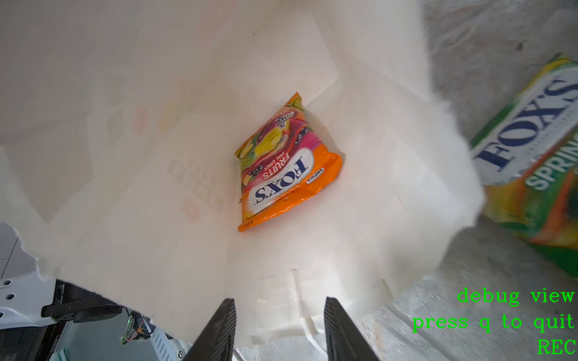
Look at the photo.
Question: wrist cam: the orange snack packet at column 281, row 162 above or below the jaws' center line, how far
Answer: Up 1.1 centimeters.

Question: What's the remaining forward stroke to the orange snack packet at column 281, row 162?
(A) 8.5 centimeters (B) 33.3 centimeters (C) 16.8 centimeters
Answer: C

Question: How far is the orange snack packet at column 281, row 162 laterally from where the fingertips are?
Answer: Right 0.7 centimeters.

